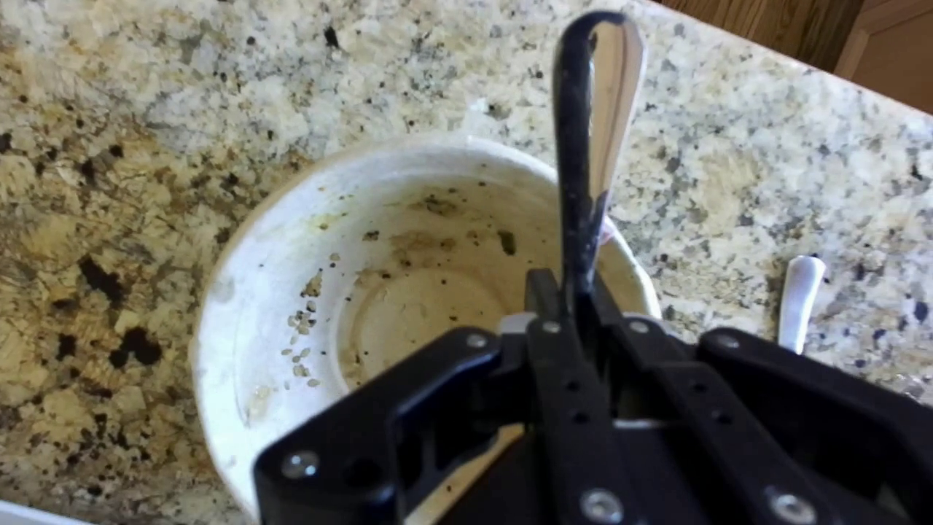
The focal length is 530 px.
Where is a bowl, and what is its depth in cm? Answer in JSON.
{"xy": [380, 256], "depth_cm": 28.2}
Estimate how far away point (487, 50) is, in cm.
28.2
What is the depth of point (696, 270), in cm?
29.8
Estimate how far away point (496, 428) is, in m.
0.125
